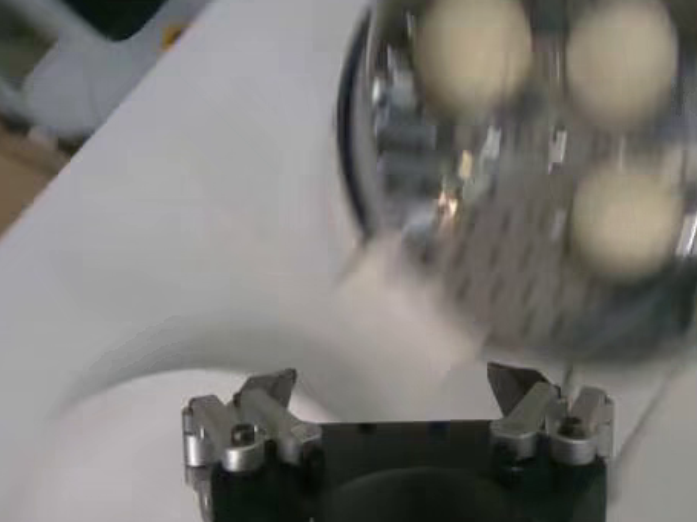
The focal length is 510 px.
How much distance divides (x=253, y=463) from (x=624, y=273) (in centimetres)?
29.2

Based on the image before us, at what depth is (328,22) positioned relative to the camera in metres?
0.471

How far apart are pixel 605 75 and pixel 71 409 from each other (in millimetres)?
474

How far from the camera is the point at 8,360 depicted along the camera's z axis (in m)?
0.420

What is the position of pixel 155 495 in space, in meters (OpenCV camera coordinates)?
(-0.165, 0.201, 0.437)

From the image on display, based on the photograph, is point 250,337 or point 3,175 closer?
point 250,337

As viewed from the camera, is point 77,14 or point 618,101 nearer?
point 618,101

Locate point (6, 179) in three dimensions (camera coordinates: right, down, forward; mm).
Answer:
(-708, -168, 1088)

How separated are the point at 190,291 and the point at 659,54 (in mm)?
395

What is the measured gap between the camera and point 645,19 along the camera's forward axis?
313 millimetres

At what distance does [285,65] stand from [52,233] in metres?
0.245

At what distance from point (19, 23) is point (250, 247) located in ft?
2.727

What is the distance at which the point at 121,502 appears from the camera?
431mm

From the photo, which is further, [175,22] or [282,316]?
[175,22]

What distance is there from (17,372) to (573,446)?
0.436 m

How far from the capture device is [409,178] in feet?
1.075

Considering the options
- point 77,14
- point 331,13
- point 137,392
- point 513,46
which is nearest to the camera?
point 513,46

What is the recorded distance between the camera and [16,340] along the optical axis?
16.60 inches

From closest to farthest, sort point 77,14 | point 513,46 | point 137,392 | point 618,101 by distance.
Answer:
point 513,46 < point 618,101 < point 137,392 < point 77,14

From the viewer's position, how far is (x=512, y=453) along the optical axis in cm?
14.8

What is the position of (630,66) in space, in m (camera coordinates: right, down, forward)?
(0.180, -0.124, 0.312)

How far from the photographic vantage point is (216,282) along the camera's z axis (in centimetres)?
45.2

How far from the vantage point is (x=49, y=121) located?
916 millimetres
